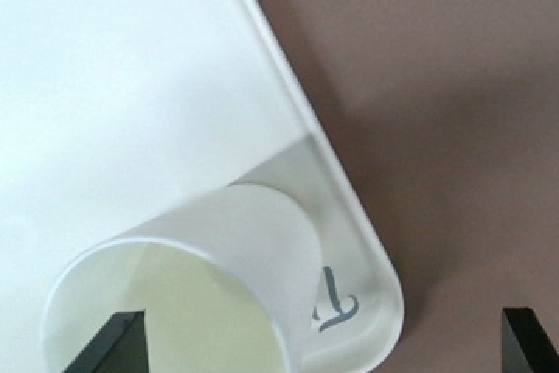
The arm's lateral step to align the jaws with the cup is 37 mm left.
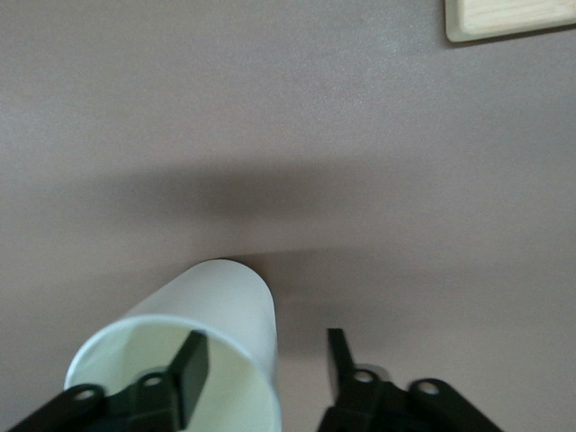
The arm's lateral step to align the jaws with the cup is 18 mm left.
